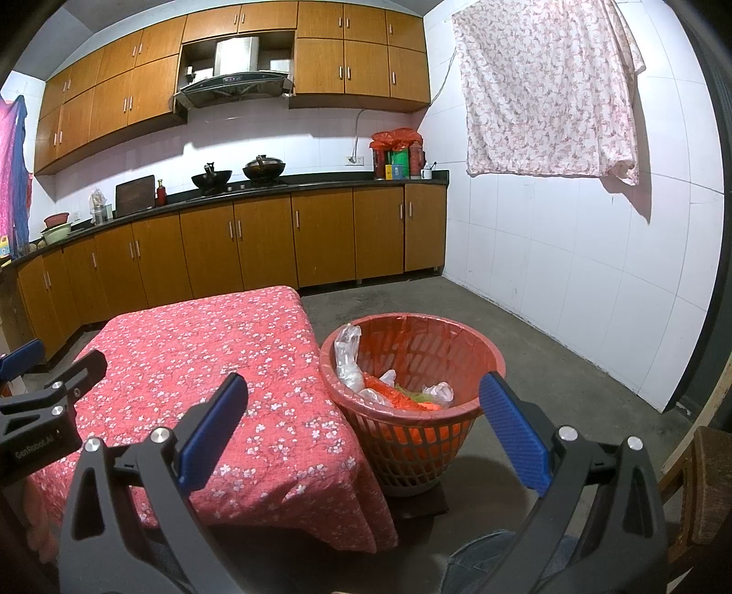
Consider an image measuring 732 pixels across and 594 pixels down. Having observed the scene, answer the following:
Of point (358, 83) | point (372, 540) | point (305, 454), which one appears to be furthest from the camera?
point (358, 83)

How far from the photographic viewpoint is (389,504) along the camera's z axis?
410mm

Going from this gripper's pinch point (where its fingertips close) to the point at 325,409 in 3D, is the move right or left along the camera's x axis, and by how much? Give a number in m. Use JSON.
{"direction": "left", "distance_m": 0.047}

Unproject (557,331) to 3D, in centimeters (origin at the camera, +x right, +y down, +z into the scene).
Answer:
(102.0, 17.4, 123.5)

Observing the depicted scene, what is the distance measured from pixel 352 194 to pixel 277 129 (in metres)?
0.931

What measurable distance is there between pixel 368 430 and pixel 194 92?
2197 mm

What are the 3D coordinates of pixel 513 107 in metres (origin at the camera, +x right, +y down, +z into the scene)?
(0.847, -1.098, 1.166)

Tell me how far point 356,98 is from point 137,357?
220.2cm

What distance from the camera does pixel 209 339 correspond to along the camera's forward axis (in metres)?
0.453

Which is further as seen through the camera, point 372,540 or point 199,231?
point 199,231

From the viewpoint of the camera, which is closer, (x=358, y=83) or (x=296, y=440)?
(x=296, y=440)

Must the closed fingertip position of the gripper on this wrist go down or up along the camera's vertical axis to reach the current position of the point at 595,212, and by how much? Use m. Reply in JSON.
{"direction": "up", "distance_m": 0.424}

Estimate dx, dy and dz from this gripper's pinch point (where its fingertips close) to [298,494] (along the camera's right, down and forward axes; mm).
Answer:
(-64, 147, 83)

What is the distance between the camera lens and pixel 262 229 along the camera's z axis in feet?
5.485

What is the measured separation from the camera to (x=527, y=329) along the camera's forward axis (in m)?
1.389

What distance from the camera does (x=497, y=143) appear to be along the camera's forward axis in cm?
138.3

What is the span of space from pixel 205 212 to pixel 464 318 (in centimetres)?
170.7

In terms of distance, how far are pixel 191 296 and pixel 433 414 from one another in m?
1.853

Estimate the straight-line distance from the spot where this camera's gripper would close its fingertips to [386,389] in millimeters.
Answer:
288

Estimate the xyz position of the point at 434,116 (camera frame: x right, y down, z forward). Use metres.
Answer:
(0.562, -1.475, 1.878)

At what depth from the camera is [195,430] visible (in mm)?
68

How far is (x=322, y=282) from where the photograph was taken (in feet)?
6.375

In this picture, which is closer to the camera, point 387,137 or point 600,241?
point 600,241

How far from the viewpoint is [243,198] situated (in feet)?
5.122

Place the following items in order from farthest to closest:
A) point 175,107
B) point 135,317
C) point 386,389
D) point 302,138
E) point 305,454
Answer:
point 302,138, point 175,107, point 135,317, point 386,389, point 305,454

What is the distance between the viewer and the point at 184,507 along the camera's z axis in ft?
0.130

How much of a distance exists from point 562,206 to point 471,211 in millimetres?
745
